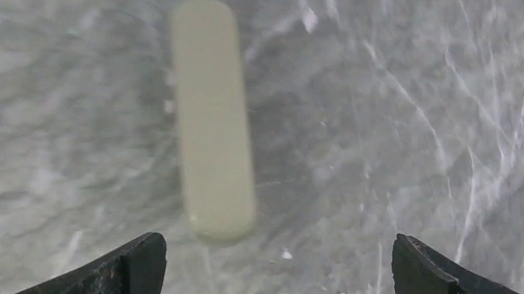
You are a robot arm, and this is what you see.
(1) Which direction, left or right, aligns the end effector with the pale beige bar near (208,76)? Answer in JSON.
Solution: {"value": "left"}
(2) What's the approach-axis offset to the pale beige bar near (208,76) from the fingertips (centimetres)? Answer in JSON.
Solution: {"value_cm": 7.2}
